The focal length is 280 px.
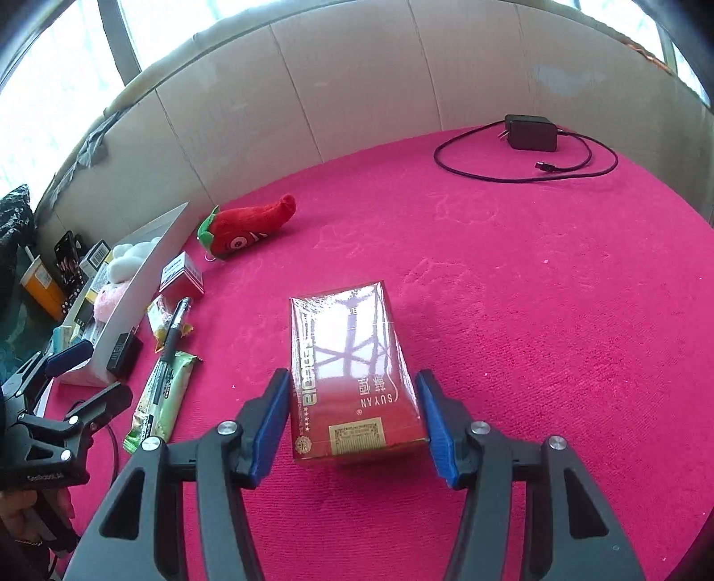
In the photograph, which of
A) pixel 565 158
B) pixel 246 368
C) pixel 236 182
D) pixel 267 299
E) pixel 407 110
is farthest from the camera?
pixel 236 182

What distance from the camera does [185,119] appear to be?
0.956 ft

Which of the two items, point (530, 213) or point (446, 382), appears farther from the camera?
point (530, 213)

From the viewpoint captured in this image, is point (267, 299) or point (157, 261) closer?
point (267, 299)

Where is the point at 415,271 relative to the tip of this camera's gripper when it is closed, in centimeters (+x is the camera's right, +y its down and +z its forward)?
(3.9, -5.8, 4.9)

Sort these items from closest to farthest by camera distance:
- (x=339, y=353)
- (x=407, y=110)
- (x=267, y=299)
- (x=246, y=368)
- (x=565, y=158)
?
1. (x=339, y=353)
2. (x=246, y=368)
3. (x=267, y=299)
4. (x=565, y=158)
5. (x=407, y=110)

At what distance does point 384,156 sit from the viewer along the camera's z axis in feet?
1.099

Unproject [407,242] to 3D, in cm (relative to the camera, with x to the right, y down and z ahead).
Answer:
(4.0, -4.6, 20.0)

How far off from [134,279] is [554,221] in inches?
16.38

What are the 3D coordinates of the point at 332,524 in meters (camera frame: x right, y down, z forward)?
(-0.009, 0.097, 0.091)

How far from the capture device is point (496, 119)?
338 millimetres

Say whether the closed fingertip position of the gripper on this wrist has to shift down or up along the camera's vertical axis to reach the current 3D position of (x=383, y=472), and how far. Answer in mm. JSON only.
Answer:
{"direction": "down", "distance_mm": 37}

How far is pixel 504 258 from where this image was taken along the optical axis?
0.162 metres

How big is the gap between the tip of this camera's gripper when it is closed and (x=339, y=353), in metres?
0.022

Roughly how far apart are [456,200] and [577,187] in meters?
0.138

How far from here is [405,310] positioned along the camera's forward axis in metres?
0.159

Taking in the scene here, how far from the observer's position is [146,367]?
7.69 inches

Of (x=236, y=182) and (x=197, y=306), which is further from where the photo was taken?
(x=236, y=182)

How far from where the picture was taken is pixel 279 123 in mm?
330

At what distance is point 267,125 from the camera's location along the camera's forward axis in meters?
0.330

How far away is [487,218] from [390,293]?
10.5cm

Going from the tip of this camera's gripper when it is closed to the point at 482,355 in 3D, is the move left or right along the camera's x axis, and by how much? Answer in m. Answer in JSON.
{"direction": "right", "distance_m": 0.063}

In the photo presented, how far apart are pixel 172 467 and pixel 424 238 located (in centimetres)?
20.1

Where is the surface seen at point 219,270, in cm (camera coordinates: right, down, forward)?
(-13.8, -3.4, 25.8)

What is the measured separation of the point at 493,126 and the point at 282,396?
1.560ft

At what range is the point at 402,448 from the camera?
89 millimetres

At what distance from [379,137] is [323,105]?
0.099 meters
